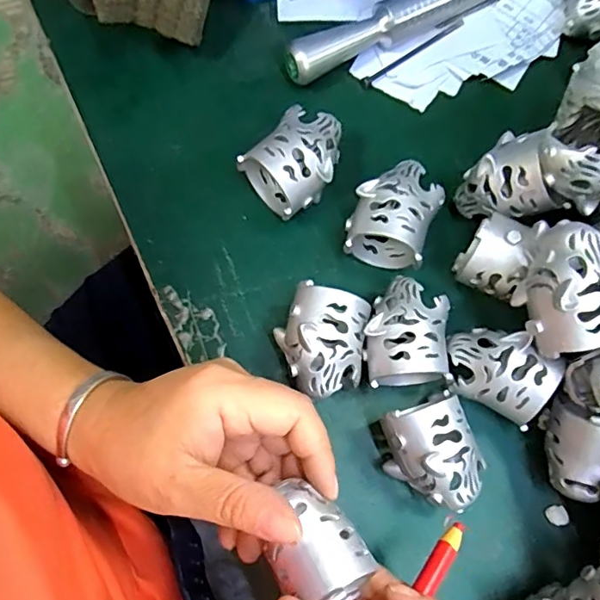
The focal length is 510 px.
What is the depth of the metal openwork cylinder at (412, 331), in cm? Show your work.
Edge pixels: (406, 276), (406, 386)
Physical span: about 5.6 cm
Span in the image = 386 - 276 = 110 px
Distance = focal length * physical span / span in the image = 510 * 5.6 / 110 = 26.0 cm
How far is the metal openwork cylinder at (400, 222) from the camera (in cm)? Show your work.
Edge pixels: (412, 159), (371, 266)
Physical span: about 6.1 cm
Span in the image = sqrt((412 - 371)^2 + (266 - 159)^2) = 115 px
Distance = focal length * physical span / span in the image = 510 * 6.1 / 115 = 27.1 cm
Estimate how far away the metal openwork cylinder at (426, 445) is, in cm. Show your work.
Edge pixels: (414, 406), (455, 513)
Physical span: about 5.7 cm
Span in the image = sqrt((455 - 414)^2 + (513 - 406)^2) = 115 px
Distance = focal length * physical span / span in the image = 510 * 5.7 / 115 = 25.3 cm
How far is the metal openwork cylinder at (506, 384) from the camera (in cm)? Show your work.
Edge pixels: (448, 339), (552, 395)
Physical span: about 6.0 cm
Span in the image = sqrt((552 - 448)^2 + (395 - 339)^2) = 118 px
Distance = focal length * physical span / span in the image = 510 * 6.0 / 118 = 25.9 cm
